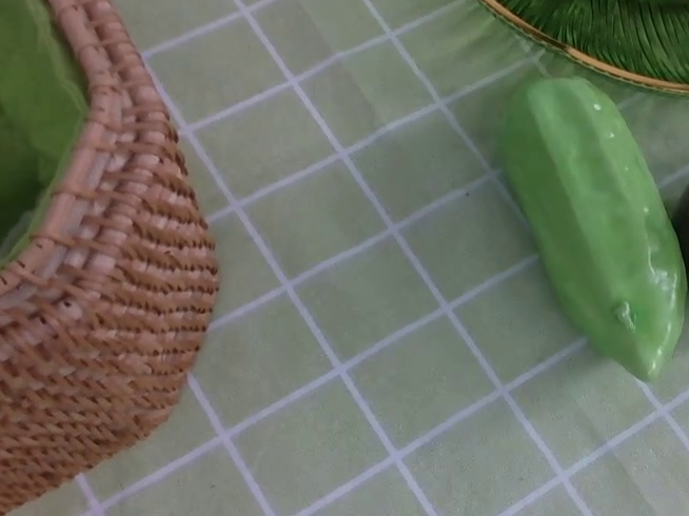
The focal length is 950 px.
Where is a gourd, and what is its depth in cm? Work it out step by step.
Location: (576, 172)
Edges: (540, 81), (659, 370)
Apparent size = √((659 - 540)² + (370 - 81)²) = 313 px
Physical size ≈ 11.8 cm
Distance from the camera = focal length × physical size / apparent size = 950 × 11.8 / 313 = 35.8 cm
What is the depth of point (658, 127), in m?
0.42
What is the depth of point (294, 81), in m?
0.41
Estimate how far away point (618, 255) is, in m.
0.34
